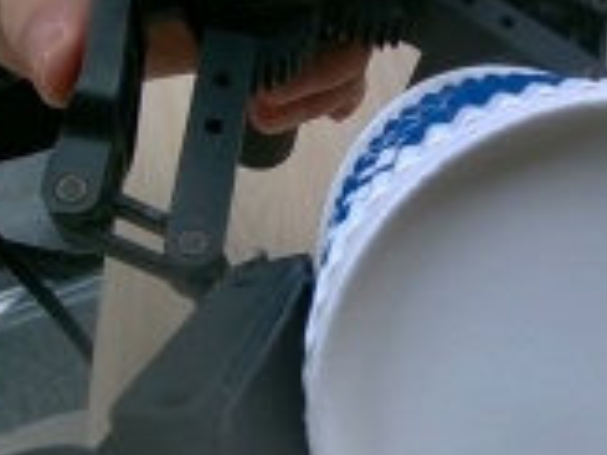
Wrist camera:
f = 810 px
the spot at pixel <590, 1> to the spot at pixel <266, 225> dist (millimeters) = 215
distance camera to the spot at pixel <262, 341> (millimeters) = 80
proximity winner the spot at pixel <266, 225> vs the spot at pixel <538, 199> = spot at pixel <538, 199>
